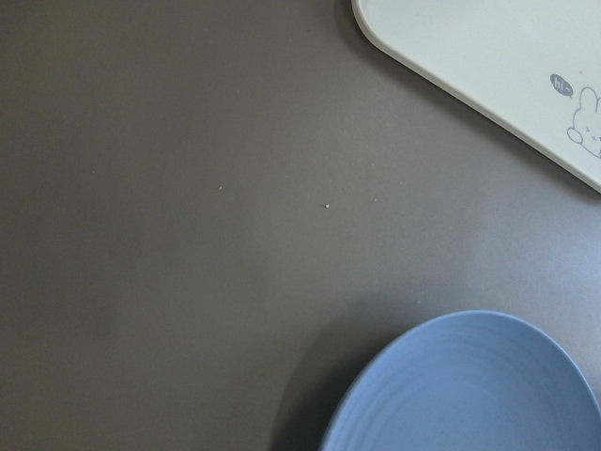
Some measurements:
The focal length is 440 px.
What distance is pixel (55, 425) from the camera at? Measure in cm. roughly 19.6 centimeters
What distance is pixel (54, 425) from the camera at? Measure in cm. roughly 19.6 centimeters
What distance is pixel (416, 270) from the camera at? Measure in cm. roughly 28.5 centimeters
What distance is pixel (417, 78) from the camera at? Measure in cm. roughly 31.1 centimeters
